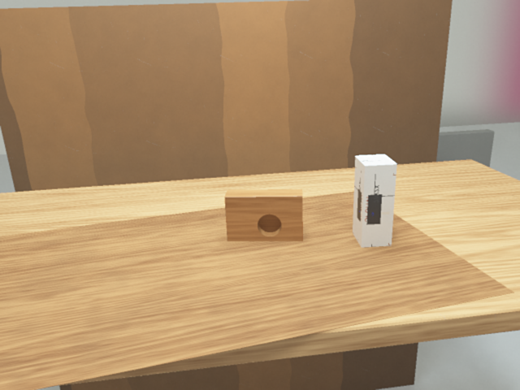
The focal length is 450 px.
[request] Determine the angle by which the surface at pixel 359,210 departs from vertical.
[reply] 0 deg
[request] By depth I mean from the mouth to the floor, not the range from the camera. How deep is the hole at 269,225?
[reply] 1.5 centimetres
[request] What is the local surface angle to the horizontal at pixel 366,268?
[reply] 0 deg
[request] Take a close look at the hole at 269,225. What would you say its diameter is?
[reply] 3.6 centimetres
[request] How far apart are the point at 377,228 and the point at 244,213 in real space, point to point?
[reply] 19.2 centimetres
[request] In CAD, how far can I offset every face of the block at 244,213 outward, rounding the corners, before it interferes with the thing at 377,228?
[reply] 7.7 centimetres
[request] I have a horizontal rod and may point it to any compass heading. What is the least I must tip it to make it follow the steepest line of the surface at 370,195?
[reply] 90 deg
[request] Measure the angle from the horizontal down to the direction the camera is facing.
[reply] 19 deg
